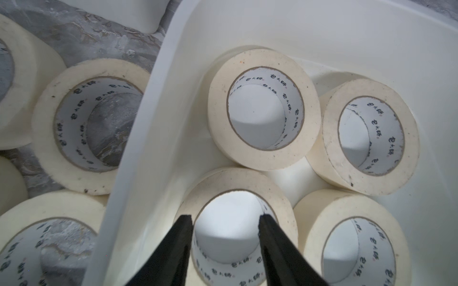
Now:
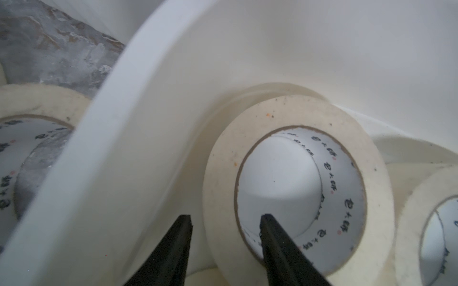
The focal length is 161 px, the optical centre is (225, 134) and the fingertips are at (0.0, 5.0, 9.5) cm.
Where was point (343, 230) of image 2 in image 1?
[295, 127]
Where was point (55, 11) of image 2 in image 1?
[89, 16]
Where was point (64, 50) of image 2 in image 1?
[100, 42]
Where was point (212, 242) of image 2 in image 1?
[218, 137]
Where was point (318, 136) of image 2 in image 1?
[273, 73]
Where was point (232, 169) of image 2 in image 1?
[223, 94]
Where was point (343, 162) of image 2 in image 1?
[290, 86]
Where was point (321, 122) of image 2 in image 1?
[272, 63]
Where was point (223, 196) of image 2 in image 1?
[220, 110]
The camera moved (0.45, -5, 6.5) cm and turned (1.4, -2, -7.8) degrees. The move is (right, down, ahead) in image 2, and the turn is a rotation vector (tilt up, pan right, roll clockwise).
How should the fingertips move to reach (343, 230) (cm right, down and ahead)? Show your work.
Same point in image 1: (295, 127)
Lens distortion: small
Corrected for the turn = (295, 127) rotated by (-1.4, 2, 7.8) degrees = (302, 141)
Parallax in y = 141 - 230 = -89 px
Pixels from centre = 141 - 134 = 7 px
Depth = (focal length * move down - pixels from centre * move ahead) / parallax = (161 * (-5) - 7 * 6.5) / (-89) = (-805 - 45.5) / (-89) = -850.5 / (-89) = 9.6 cm
Right of the camera ~ 7.0 cm
Down from the camera ~ 5.4 cm
From the fingertips = (right, down, depth) - fingertips = (7.0, 5.4, 9.6) - (0.0, 5.0, 9.5) = (7.0, 0.4, 0.1) cm
Is that point where the fingertips would close? no
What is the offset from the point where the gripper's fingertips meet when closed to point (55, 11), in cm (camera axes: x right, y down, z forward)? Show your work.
Same point in image 1: (89, 16)
Lens distortion: small
Corrected for the turn = (89, 16) rotated by (-1.4, 2, 7.8) degrees = (117, 9)
Parallax in x = 117 - 55 = 62 px
Pixels from centre = 117 - 225 = -108 px
Depth = (focal length * move right - pixels from centre * move ahead) / parallax = (161 * 0.45 - (-108) * 6.5) / 62 = (72.45 - (-702)) / 62 = 774.45 / 62 = 12.5 cm
Right of the camera ~ -13.4 cm
Down from the camera ~ -9.0 cm
From the fingertips = (right, down, depth) - fingertips = (-13.4, -9.0, 12.5) - (0.0, 5.0, 9.5) = (-13.4, -14.0, 3.0) cm
Is that point where the fingertips would close? no
